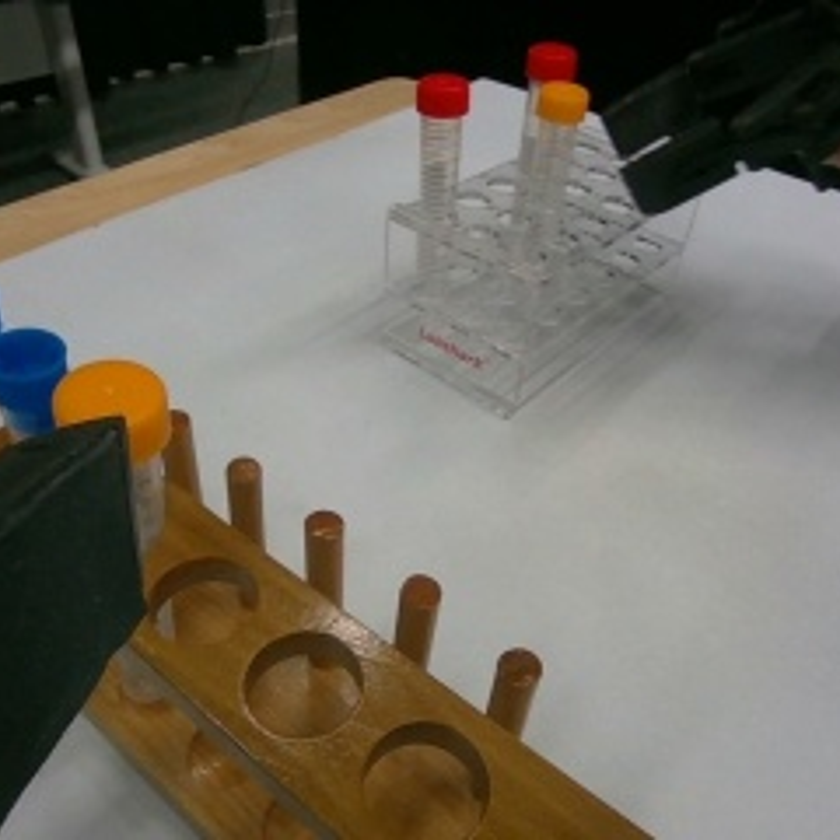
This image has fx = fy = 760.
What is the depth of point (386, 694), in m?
0.147
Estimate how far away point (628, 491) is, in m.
0.314
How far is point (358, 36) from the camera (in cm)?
146.6
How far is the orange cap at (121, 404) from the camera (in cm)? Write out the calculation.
Actual span ≈ 2.2 cm
Edges: (65, 378), (169, 427)
Span in the image = √((169 − 65)² + (427 − 378)²) = 115 px
Distance = focal length × actual span ÷ span in the image = 760 × 2.2 ÷ 115 = 14.5 cm
